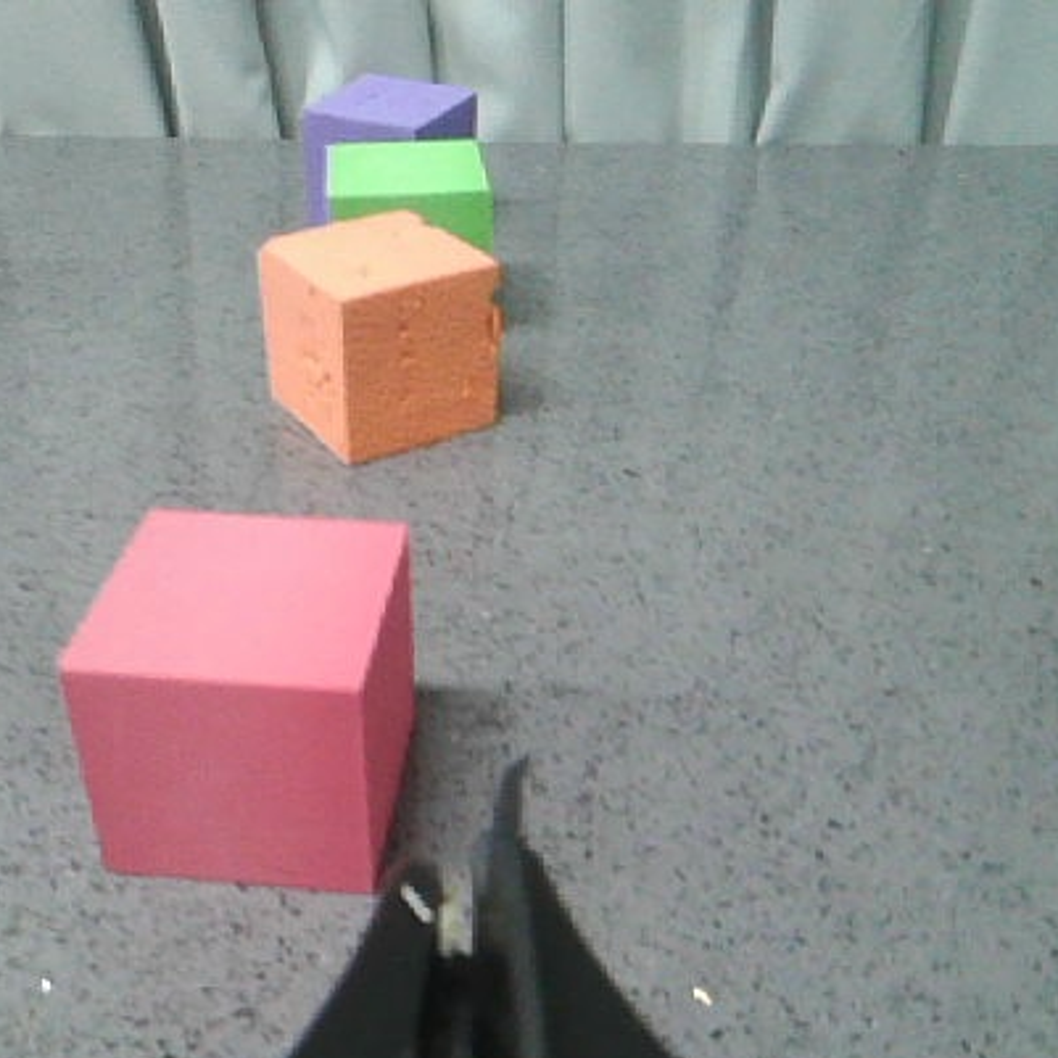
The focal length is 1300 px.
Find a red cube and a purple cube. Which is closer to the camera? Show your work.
Red cube: pixel (236, 671), depth ≈ 25.6 cm
Purple cube: pixel (378, 106), depth ≈ 57.2 cm
Comparison: 25.6 < 57.2
Closer: red cube
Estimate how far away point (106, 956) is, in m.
0.274
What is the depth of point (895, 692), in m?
0.338
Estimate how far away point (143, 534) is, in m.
0.296
